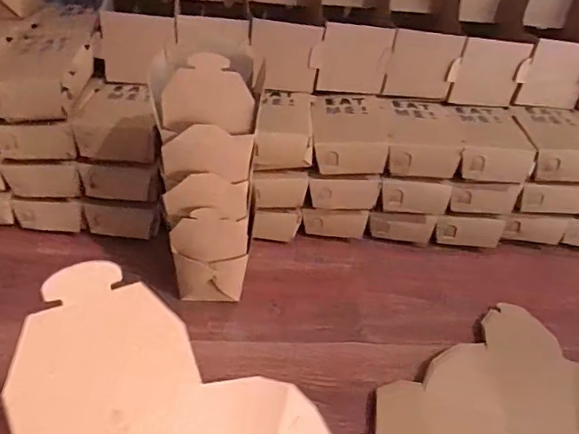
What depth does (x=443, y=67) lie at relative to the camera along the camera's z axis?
0.678m

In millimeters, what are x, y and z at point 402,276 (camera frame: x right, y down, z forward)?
(146, 77, 654)

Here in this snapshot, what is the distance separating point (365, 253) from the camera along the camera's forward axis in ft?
2.230

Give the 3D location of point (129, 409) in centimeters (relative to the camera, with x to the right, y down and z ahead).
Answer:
(-6.7, 8.0, 20.9)

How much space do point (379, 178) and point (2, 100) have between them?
44.2 cm

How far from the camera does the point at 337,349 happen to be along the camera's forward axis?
526mm

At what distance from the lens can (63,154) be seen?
577 mm

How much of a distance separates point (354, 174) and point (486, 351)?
0.248 m

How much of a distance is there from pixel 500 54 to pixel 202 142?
0.449m

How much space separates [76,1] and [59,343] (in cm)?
70.5

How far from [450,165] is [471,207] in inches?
2.93

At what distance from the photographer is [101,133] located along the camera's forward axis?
1.853ft

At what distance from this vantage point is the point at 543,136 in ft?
2.153

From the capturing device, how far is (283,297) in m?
0.606

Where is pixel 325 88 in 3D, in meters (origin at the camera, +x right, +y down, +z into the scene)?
(0.049, -0.175, 0.682)

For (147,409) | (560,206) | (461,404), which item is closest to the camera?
(147,409)

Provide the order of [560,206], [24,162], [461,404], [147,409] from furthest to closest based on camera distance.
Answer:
[560,206] > [24,162] > [461,404] > [147,409]

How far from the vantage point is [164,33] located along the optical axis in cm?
62.3

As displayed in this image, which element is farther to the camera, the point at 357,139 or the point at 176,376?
the point at 357,139

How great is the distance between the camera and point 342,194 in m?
0.636

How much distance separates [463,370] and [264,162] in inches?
12.38

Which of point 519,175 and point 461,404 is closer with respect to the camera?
point 461,404

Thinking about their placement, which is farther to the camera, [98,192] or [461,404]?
[98,192]
